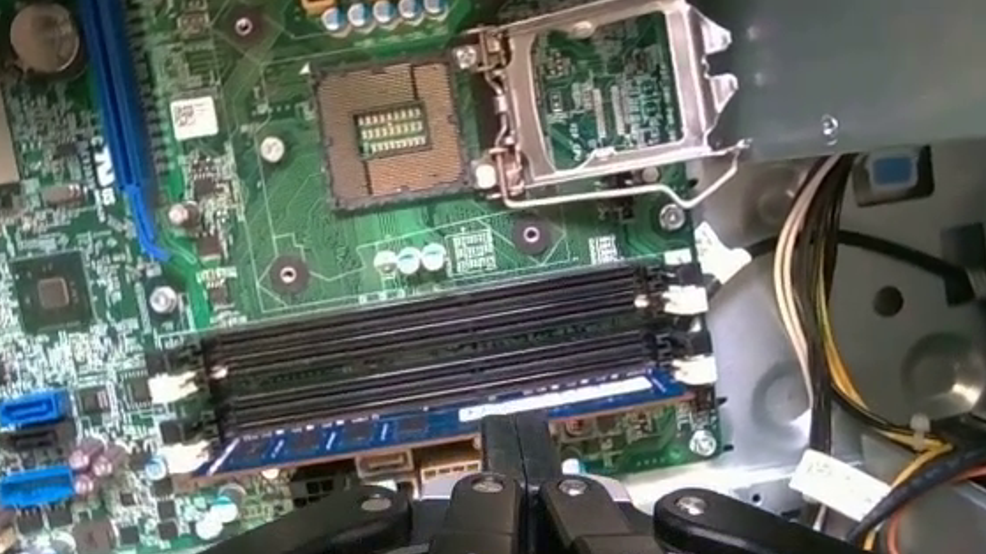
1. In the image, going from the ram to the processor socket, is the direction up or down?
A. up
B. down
A.
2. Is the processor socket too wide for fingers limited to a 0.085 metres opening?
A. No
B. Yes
A.
